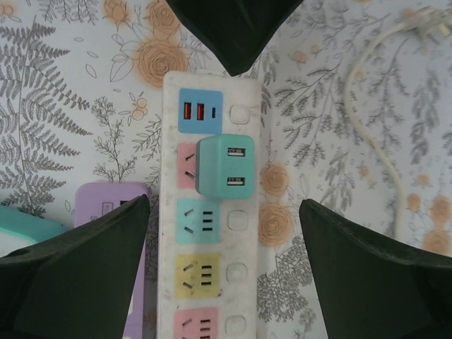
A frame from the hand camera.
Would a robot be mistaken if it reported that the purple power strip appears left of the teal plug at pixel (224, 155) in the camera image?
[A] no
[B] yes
A
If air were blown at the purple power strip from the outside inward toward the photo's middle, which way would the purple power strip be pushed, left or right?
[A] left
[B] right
B
